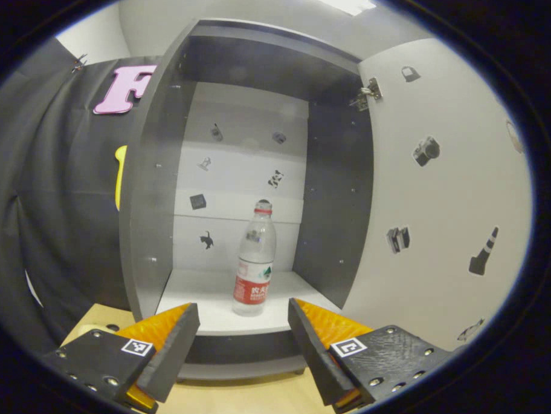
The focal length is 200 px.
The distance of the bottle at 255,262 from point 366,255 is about 0.20 meters.
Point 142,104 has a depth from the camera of 0.15 meters.
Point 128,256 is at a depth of 0.16 meters.
